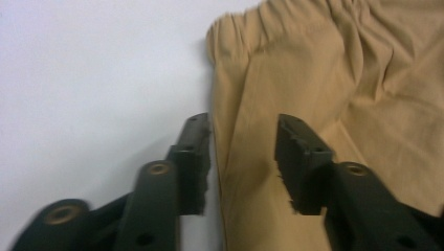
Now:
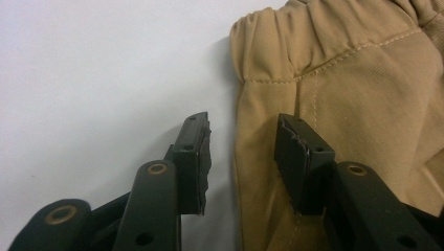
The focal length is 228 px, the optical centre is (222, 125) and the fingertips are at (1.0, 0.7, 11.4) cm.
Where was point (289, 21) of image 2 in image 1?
[244, 21]
